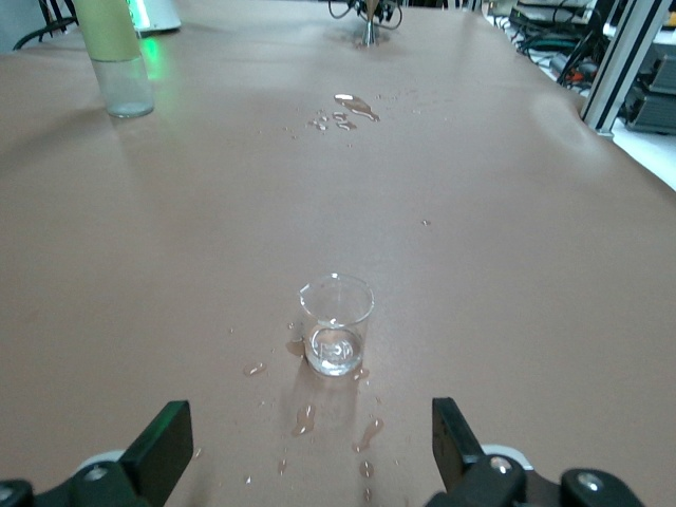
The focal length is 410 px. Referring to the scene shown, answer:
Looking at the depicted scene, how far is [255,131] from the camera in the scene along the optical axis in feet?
2.064

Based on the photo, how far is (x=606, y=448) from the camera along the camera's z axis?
0.270m

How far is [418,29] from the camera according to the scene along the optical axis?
1.273 meters

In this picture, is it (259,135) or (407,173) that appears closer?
(407,173)

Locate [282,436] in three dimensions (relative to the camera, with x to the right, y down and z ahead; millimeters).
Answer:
(-38, 119, 267)

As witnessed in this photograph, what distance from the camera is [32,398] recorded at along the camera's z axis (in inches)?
10.94

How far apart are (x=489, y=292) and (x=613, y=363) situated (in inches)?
4.33

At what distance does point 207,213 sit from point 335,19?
1148 mm

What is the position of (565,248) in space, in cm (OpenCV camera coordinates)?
(24.1, -0.7, 43.5)

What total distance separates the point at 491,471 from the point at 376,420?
186 mm

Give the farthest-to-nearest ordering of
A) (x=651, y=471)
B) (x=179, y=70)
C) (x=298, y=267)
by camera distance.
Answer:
1. (x=179, y=70)
2. (x=298, y=267)
3. (x=651, y=471)

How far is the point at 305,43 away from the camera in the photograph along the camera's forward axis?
1.067 metres

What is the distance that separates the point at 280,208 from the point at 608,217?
15.40 inches

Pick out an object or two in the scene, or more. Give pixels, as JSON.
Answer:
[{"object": "small clear glass beaker", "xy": [336, 325]}]

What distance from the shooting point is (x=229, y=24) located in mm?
1205

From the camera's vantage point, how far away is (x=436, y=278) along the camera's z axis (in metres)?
0.391

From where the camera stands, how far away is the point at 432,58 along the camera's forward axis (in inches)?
39.76
